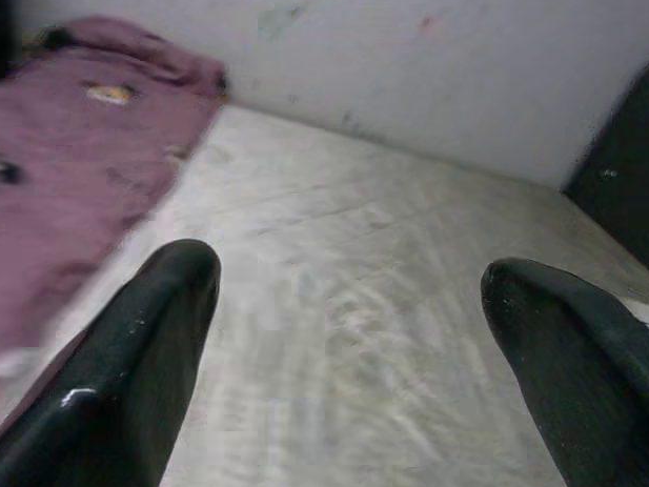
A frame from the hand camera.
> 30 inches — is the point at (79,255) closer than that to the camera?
Yes.
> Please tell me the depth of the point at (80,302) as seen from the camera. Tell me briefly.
The point at (80,302) is at a depth of 22.1 inches.
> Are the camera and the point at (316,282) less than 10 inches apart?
No.
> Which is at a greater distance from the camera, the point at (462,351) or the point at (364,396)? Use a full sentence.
Of the two, the point at (462,351) and the point at (364,396), the farther is the point at (462,351).
